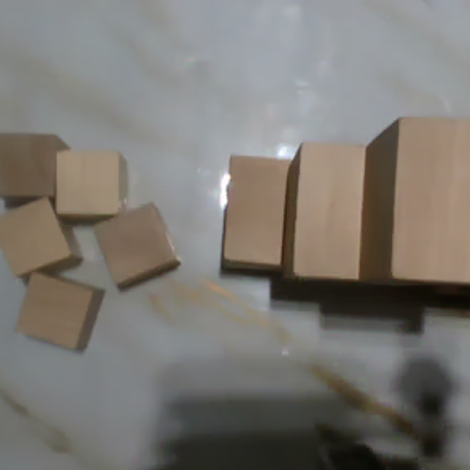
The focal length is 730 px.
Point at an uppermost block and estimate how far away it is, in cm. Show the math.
Pixel: (21, 151)
Opposite edges: (28, 199), (30, 136)
Span in pixels = √((30 - 28)² + (199 - 136)²) = 63 px
True span ≈ 2.9 cm
Depth = focal length · true span / span in pixels = 730 · 2.9 / 63 = 33.6 cm
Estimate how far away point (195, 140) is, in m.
0.365
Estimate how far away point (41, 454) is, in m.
0.365
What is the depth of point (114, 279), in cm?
33.6
